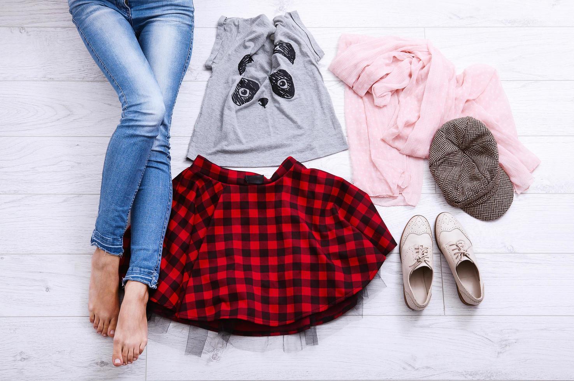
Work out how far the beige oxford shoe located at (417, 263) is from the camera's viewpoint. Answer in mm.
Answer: Approximately 1380 mm.
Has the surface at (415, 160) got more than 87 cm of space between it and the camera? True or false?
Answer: True.
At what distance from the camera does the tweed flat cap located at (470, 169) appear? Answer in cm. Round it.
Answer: Approximately 148 cm.
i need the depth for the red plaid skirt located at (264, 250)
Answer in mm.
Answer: Approximately 1375 mm.
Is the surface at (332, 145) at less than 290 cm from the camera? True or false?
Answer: True.
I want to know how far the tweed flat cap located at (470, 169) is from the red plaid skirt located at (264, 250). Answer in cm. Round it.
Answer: Approximately 63 cm.
